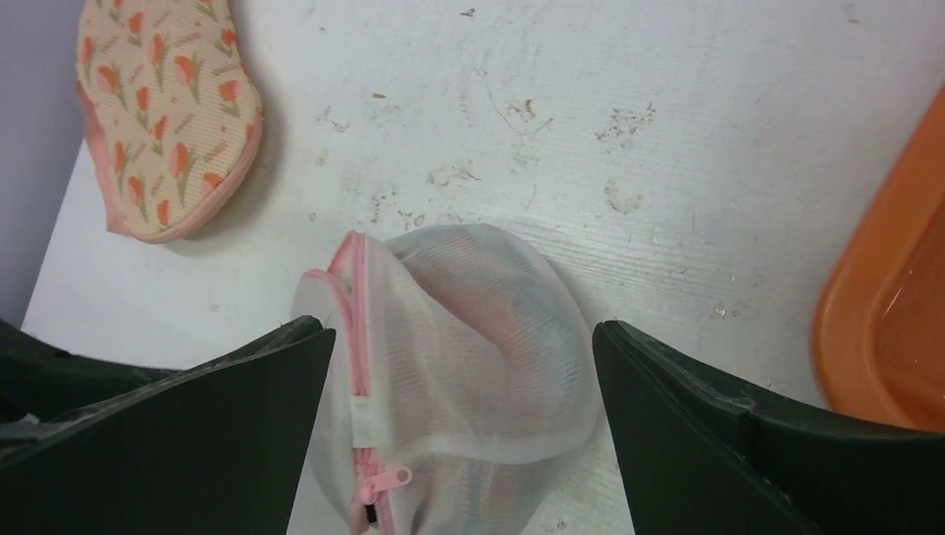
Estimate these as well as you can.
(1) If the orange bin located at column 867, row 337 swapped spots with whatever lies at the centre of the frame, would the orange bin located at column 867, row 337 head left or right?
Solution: left
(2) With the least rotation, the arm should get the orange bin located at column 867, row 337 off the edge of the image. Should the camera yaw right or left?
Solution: left
